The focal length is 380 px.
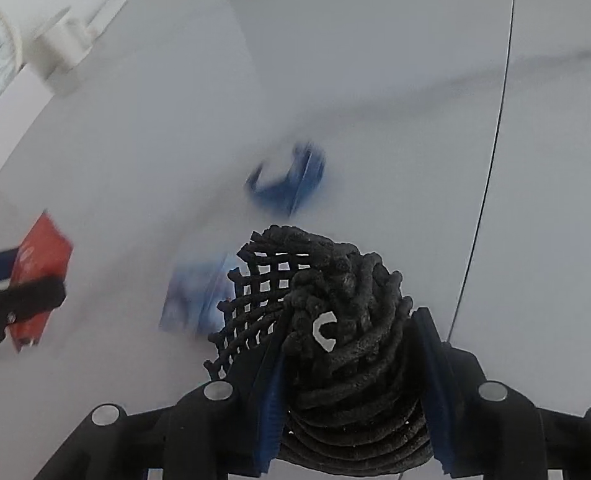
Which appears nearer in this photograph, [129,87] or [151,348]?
[151,348]

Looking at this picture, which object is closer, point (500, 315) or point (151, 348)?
point (500, 315)

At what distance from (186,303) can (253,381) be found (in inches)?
7.08

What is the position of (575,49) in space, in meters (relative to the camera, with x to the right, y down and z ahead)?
(0.300, -0.212, 0.297)

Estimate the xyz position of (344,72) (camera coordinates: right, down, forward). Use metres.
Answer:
(0.045, -0.167, 0.354)

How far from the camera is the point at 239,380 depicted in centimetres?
8.7

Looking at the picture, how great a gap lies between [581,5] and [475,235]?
405 millimetres

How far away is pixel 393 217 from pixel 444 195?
43mm

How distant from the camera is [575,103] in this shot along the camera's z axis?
269 millimetres

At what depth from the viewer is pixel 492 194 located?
0.256 metres

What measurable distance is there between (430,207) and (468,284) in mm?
65

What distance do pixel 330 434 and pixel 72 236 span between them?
14.41 inches

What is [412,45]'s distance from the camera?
352mm

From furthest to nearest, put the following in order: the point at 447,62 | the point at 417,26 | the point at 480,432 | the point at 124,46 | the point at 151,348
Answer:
the point at 124,46 > the point at 417,26 > the point at 447,62 > the point at 151,348 > the point at 480,432

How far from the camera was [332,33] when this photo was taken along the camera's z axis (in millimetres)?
392

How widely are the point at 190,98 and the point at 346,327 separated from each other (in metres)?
0.376

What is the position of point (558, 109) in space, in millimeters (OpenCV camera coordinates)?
(234, -119, 271)

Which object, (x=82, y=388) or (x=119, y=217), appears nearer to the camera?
(x=82, y=388)

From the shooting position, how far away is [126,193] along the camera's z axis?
36.1 centimetres

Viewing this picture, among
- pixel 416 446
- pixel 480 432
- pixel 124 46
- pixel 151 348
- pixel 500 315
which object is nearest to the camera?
pixel 480 432

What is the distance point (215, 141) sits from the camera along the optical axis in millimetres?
357

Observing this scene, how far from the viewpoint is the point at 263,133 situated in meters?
0.343

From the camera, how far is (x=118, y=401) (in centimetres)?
26.6
